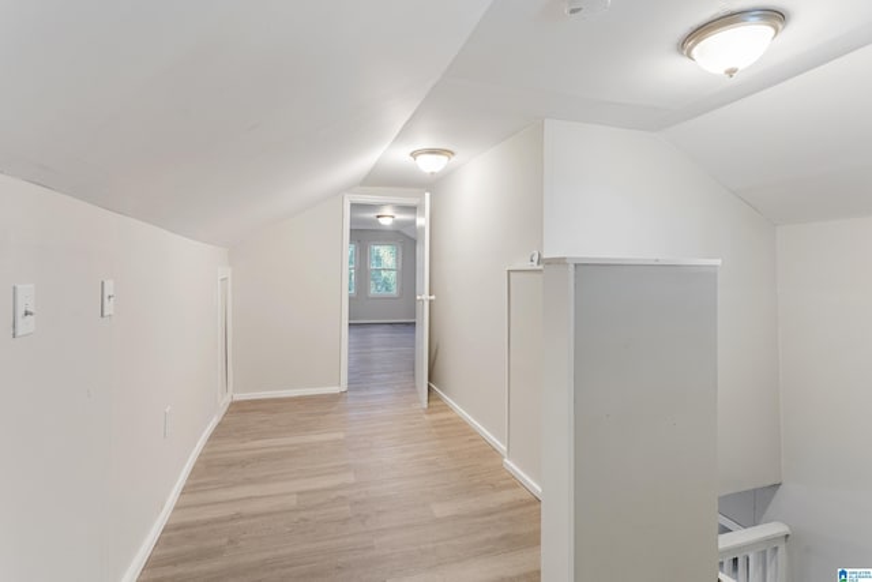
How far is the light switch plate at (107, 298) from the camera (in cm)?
138.8
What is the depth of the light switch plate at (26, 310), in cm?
93.1
